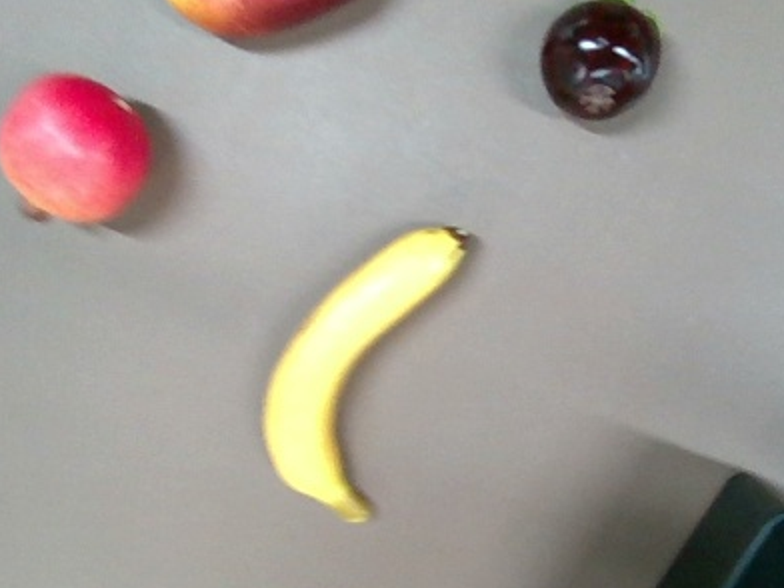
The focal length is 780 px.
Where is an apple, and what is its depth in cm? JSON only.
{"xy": [73, 143], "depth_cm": 40.9}
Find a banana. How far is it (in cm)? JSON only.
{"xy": [401, 277], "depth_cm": 43.3}
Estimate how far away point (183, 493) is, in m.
0.515
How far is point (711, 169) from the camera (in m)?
0.435
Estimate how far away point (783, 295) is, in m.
0.444
